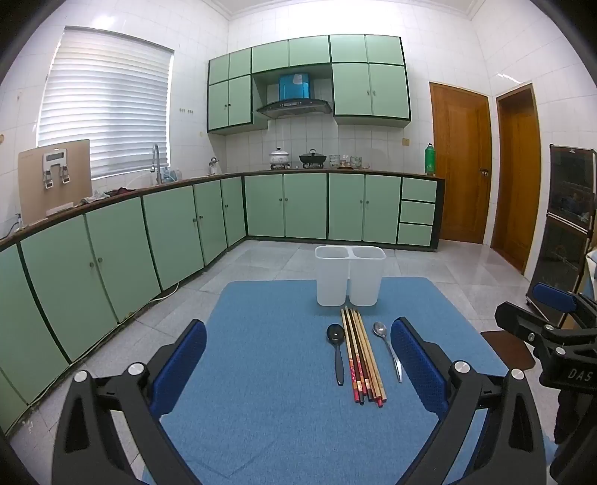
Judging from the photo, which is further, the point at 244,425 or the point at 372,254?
the point at 372,254

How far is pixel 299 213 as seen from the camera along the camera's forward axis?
2.358 metres

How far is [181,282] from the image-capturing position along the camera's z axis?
64.70 inches

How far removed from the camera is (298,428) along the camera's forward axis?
0.233 meters

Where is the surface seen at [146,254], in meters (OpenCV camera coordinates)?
(-0.976, 0.003, 1.229)

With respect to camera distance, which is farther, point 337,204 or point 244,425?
point 337,204

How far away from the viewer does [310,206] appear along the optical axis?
2296 millimetres

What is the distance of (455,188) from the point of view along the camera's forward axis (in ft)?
7.290

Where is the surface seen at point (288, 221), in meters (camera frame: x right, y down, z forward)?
(-0.111, -0.345, 2.425)

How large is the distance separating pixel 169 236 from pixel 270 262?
90.2 cm

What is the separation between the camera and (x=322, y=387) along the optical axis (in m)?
0.298

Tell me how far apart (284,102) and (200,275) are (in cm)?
189.5

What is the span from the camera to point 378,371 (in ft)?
1.023

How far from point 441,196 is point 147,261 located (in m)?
2.529

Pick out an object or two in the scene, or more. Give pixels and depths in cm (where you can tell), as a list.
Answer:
- white two-compartment holder (350,275): 49.3 cm
- brown stool seat (508,347)
- blue mat (269,358): 35.9 cm
- dark rack (567,231)
- metal spoon (388,347)
- black spoon (337,351): 36.6 cm

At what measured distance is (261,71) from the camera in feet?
6.332

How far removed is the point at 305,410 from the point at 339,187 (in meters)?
2.107
